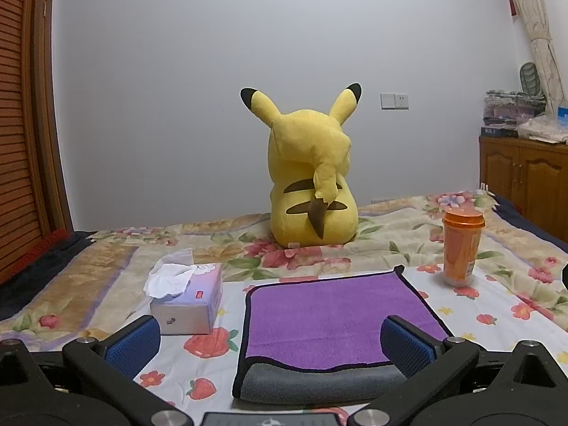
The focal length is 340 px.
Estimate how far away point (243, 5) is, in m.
1.542
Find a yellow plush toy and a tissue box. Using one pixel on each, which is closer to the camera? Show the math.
Yellow plush toy: at (314, 208), depth ≈ 81.4 cm
Tissue box: at (191, 312), depth ≈ 48.1 cm
Compare the depths: 48.1 < 81.4
Closer to the camera: tissue box
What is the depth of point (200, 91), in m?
1.683
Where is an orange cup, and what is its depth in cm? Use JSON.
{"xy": [462, 226], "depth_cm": 52.1}
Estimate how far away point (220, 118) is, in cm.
173.3
